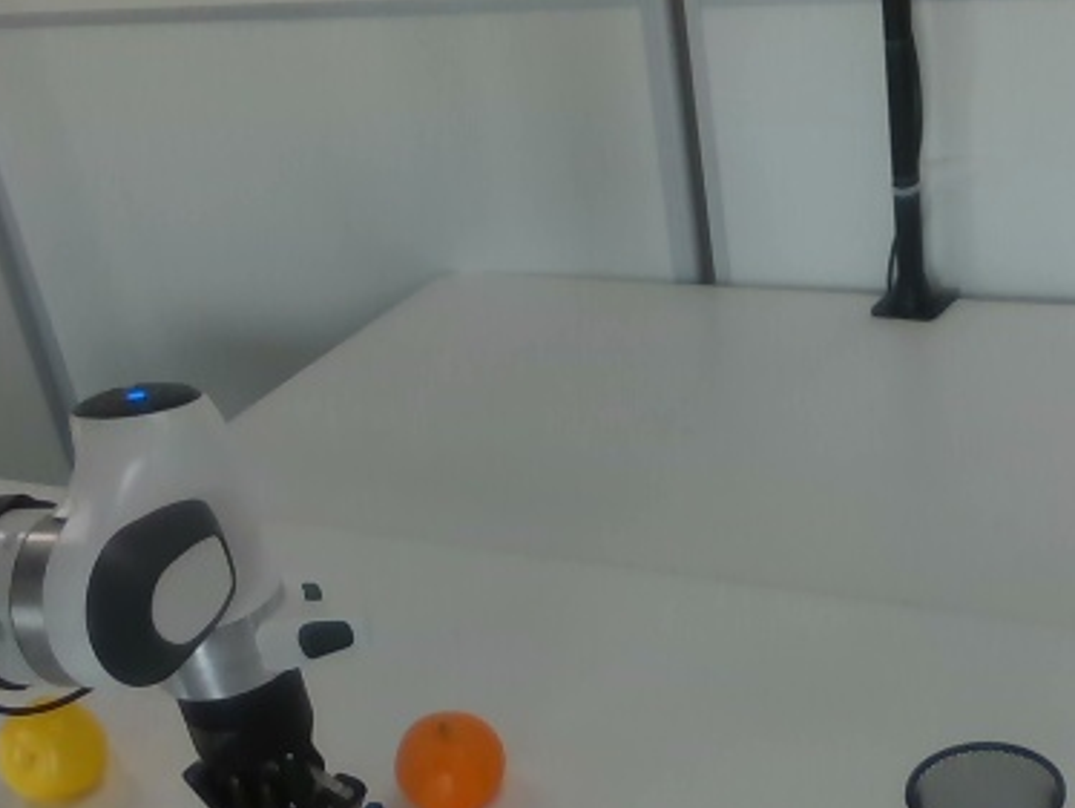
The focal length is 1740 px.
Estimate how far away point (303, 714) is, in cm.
107.2
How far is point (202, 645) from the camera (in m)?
1.002
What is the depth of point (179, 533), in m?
0.922
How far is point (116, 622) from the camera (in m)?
0.890
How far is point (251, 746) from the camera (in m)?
1.050
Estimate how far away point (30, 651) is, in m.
0.904
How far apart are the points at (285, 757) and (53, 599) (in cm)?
21.8
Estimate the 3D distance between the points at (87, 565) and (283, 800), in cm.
25.2
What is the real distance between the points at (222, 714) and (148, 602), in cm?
15.2
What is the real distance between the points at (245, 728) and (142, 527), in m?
0.174
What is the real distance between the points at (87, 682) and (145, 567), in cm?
7.3
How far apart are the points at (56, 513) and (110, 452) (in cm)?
4.3
